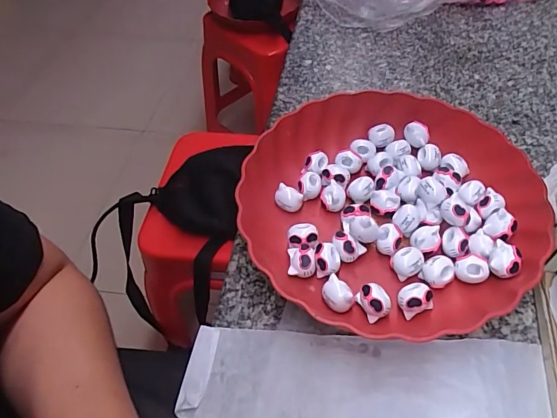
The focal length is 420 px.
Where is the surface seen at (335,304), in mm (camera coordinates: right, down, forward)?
(43, 71, 320)

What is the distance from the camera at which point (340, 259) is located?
34.4 cm

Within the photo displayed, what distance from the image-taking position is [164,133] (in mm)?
1846

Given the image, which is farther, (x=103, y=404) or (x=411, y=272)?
(x=411, y=272)

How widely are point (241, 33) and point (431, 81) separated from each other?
2.527 ft

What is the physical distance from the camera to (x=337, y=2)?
65.1 cm

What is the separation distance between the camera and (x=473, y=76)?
0.525 m

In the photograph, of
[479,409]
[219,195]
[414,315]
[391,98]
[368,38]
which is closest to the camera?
[479,409]

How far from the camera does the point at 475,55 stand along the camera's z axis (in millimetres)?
561

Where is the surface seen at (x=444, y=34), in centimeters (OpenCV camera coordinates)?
(24.5, -25.8, 59.7)

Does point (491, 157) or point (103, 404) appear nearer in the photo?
point (103, 404)

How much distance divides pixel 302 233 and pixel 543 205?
20.2 cm

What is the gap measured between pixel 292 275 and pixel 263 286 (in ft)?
0.090

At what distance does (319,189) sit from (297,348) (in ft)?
0.472

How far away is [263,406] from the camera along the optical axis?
0.297m

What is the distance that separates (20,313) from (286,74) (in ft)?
1.250

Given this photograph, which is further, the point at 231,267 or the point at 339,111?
the point at 339,111

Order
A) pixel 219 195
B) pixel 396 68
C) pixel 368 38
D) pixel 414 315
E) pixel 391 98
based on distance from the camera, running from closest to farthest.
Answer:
pixel 414 315 → pixel 391 98 → pixel 396 68 → pixel 368 38 → pixel 219 195

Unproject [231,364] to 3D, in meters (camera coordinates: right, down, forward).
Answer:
(-0.033, 0.111, 0.317)

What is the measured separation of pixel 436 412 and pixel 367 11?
554mm

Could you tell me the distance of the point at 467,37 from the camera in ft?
1.932

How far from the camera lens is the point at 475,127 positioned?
1.266ft

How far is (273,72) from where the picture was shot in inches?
43.97
